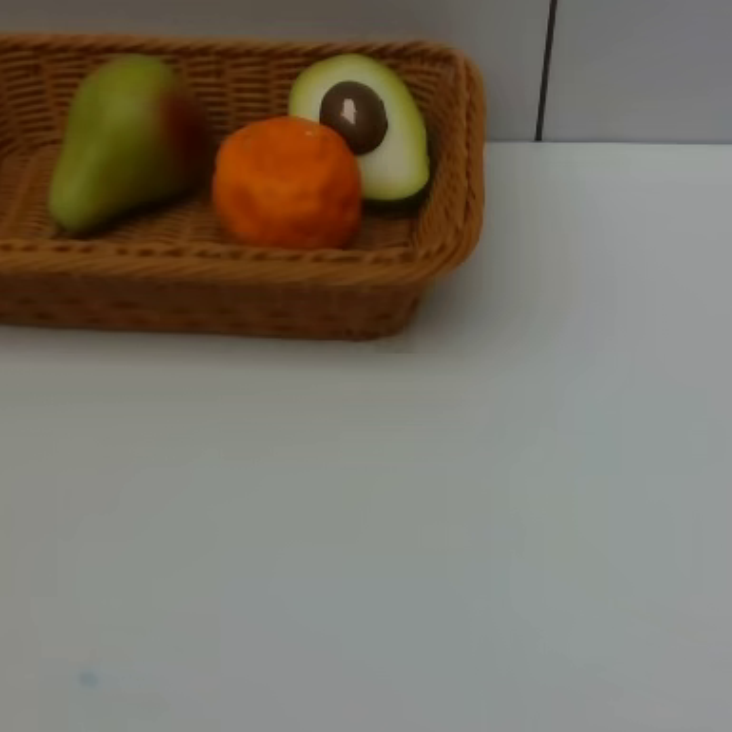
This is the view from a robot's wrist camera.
- If this photo were flipped vertically, which side would the pear be on, right or left?
- left
- Would someone who claims the pear lies right of the image centre be mistaken?
- yes
